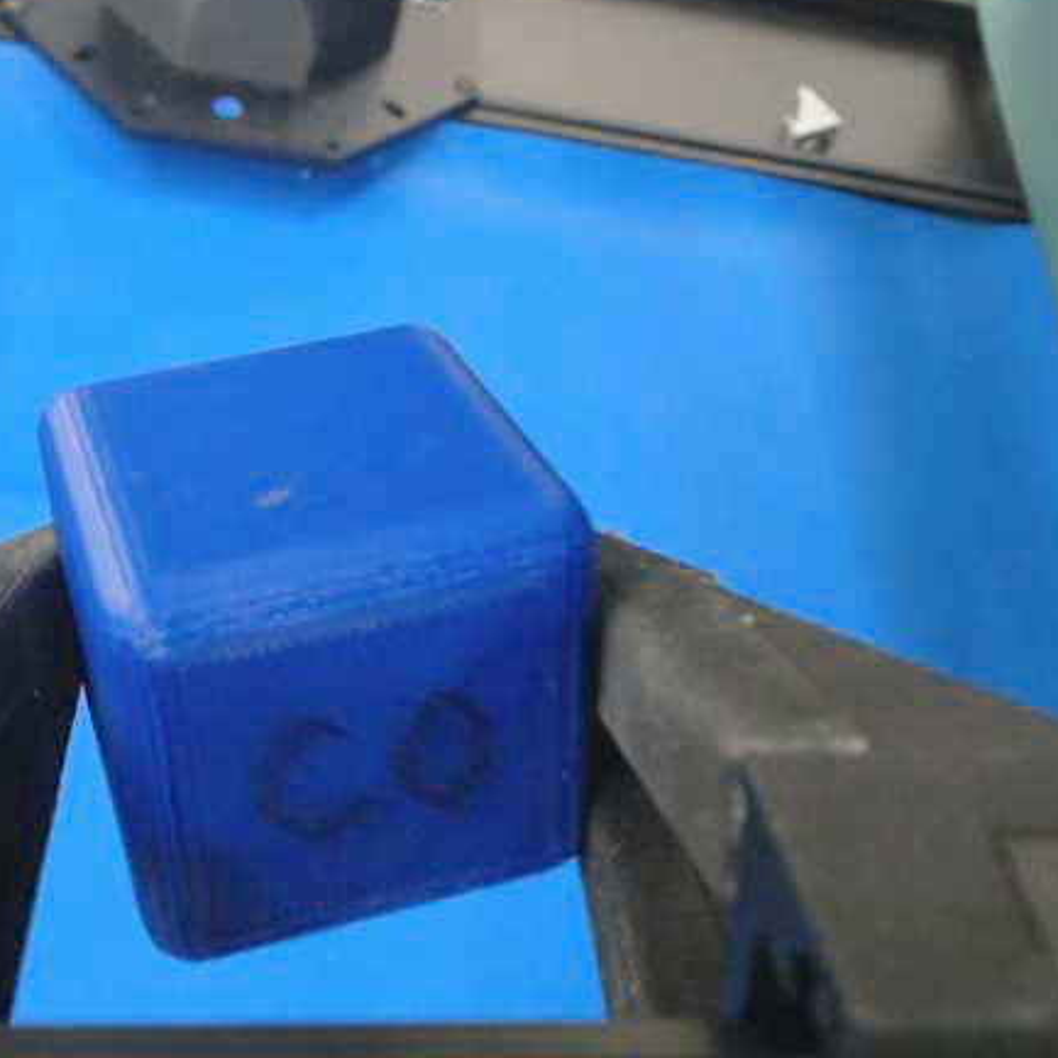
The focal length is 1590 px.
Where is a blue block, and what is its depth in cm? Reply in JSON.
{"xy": [331, 568], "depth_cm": 11.7}
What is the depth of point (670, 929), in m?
0.122
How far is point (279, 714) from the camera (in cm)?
11.8
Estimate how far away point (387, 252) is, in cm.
62.1
